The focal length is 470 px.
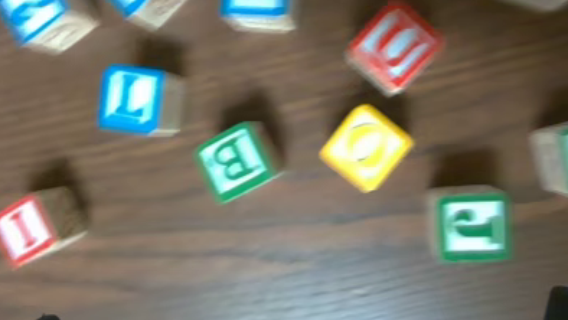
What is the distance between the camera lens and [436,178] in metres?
0.238

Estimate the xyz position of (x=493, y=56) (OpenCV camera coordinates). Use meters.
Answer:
(0.104, -0.051, 0.231)

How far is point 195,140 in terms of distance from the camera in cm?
25.8

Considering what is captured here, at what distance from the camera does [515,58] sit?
22.9 cm

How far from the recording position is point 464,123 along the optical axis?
234 mm

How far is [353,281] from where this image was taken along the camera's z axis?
0.811ft

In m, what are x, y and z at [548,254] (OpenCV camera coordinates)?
(0.133, 0.047, 0.230)

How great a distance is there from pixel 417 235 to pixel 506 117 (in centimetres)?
7.4

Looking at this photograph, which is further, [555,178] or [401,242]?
[401,242]

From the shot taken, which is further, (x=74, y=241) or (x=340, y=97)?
(x=74, y=241)

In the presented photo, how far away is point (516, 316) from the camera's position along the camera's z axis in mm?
234

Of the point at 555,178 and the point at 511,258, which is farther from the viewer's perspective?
the point at 511,258

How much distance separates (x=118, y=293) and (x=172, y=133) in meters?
0.100

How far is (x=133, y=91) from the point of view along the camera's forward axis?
0.230 metres

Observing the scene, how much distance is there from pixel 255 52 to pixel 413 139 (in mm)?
94

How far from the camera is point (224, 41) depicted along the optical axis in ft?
0.829

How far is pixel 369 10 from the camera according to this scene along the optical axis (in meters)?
0.239

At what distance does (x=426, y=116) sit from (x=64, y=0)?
0.627 feet

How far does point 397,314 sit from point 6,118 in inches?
9.83

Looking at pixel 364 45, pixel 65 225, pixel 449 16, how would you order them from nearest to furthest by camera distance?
1. pixel 364 45
2. pixel 449 16
3. pixel 65 225

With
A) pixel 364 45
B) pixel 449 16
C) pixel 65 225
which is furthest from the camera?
pixel 65 225

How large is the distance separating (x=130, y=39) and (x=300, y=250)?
5.87 inches

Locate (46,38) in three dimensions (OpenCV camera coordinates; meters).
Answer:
(-0.124, -0.064, 0.246)
